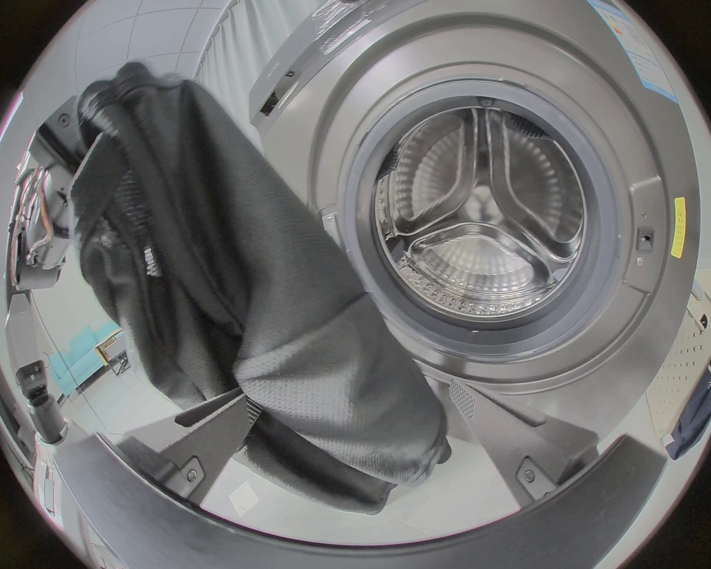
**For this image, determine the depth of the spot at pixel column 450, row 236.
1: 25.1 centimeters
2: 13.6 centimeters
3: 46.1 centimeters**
3

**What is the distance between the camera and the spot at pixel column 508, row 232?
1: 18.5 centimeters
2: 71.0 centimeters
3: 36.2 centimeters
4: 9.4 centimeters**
3

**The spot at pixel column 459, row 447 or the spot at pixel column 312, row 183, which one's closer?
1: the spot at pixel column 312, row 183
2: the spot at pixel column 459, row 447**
1

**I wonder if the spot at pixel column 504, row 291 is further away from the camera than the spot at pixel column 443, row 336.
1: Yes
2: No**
1

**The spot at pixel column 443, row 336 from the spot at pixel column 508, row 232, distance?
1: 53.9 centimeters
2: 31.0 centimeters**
2

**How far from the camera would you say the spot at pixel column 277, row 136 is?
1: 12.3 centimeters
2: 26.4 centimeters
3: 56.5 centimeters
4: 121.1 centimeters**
2

